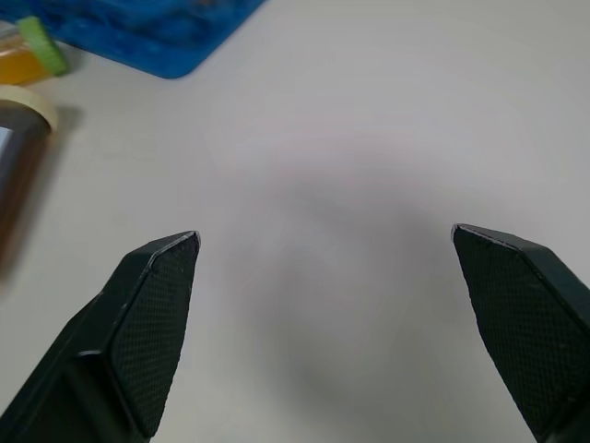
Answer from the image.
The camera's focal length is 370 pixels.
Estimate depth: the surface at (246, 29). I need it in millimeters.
278
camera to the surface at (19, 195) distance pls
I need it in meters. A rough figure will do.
0.18
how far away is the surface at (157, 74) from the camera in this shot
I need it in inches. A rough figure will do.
10
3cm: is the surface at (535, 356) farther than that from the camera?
yes
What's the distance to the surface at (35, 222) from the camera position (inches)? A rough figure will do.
7
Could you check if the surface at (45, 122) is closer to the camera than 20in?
yes
